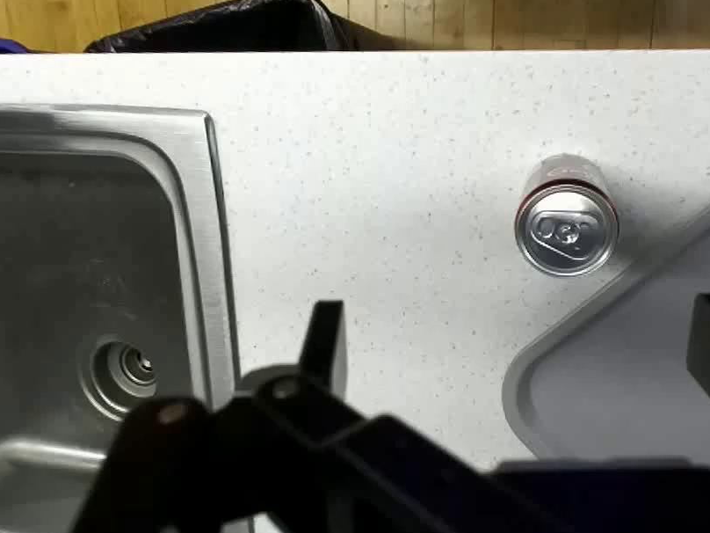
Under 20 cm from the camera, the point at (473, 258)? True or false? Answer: False.
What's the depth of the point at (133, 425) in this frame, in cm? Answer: 10.8 cm, roughly.
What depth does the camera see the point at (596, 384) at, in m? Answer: That's 0.462 m.
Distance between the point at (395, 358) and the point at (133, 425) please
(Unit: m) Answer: My estimate is 0.406 m.
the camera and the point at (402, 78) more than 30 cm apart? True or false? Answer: True.
